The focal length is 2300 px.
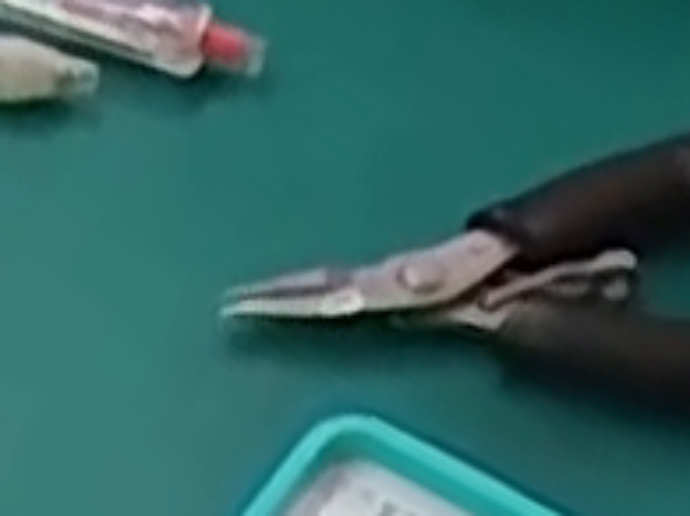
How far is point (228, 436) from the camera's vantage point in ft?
1.10

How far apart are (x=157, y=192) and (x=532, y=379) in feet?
0.24

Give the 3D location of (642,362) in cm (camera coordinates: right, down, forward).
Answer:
(4.4, 1.6, 34.4)

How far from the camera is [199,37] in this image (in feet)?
1.25

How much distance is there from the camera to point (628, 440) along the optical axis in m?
0.34

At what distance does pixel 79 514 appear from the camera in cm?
33.0

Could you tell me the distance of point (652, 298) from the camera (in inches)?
13.95

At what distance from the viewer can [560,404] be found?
34.2 centimetres

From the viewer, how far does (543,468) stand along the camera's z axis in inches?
12.81

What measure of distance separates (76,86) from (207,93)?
0.076 feet

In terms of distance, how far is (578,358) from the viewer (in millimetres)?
344

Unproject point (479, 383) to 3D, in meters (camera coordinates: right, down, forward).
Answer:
(0.020, 0.019, 0.343)

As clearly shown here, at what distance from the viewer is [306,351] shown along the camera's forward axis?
345 millimetres

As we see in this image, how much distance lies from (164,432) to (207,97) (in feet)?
0.23

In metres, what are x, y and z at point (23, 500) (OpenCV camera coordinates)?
(-0.047, 0.036, 0.334)
